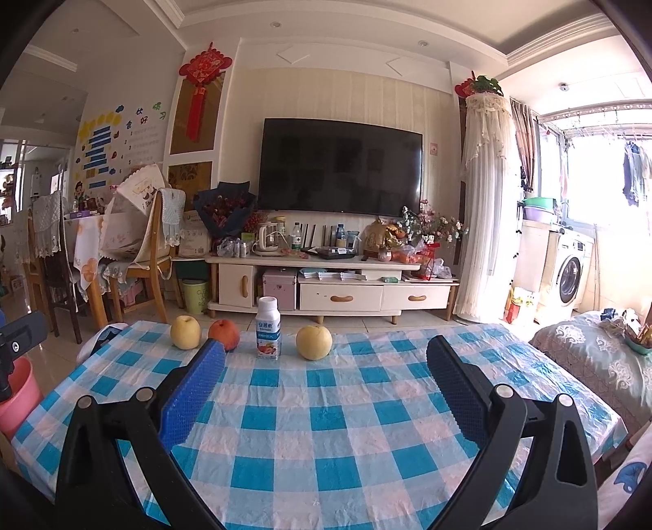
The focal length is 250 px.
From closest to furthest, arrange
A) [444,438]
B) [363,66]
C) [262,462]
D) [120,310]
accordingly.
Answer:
1. [262,462]
2. [444,438]
3. [120,310]
4. [363,66]

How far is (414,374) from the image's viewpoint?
1.591 ft

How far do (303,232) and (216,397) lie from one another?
155.0cm

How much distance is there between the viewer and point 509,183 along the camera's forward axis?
138.8cm

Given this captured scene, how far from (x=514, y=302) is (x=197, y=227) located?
263.1 cm

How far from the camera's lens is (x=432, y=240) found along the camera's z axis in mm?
1756

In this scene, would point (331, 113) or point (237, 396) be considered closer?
point (237, 396)

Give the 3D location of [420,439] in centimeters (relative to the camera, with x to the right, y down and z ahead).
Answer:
(14.4, 26.5, 30.7)

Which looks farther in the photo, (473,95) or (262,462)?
(473,95)

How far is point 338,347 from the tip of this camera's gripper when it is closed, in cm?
49.0

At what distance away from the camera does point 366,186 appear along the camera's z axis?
1769 mm

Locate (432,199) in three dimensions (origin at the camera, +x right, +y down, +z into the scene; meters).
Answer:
(0.856, -0.576, 1.865)

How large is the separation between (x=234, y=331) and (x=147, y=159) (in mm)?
2049

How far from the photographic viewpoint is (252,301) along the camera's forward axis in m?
1.615

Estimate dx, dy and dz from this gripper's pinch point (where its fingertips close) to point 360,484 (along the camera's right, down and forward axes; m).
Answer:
(0.041, 0.240, 0.105)

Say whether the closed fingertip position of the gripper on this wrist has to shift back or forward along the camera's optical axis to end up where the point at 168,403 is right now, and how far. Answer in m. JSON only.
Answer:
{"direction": "back", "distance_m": 0.069}

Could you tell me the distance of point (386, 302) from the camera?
1.697 m

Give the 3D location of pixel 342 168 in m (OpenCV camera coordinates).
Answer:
(0.103, -0.736, 1.722)

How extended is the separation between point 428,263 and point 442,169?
83.9 cm

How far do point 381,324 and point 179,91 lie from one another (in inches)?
100.64

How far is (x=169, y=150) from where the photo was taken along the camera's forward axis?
5.221 feet

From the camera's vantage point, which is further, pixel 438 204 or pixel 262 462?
pixel 438 204

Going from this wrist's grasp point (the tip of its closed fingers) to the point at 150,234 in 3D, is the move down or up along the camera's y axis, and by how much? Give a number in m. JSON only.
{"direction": "up", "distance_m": 0.254}

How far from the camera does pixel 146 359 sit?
43.4 cm

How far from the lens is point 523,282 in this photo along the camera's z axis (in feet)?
5.752

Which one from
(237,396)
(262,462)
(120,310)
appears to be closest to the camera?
(262,462)

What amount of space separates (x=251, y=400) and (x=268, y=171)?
63.98 inches
